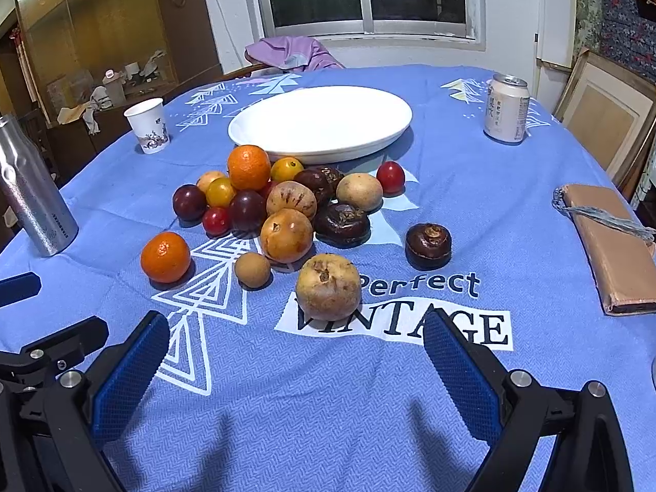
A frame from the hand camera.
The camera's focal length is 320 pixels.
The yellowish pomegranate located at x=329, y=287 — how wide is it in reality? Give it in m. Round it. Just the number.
0.04

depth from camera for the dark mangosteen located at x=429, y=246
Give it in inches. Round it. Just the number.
9

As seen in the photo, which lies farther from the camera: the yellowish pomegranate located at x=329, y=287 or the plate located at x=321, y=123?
plate

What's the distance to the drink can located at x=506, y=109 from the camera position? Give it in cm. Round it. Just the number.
34

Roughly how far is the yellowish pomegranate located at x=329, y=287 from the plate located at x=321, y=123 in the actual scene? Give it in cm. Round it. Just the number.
33

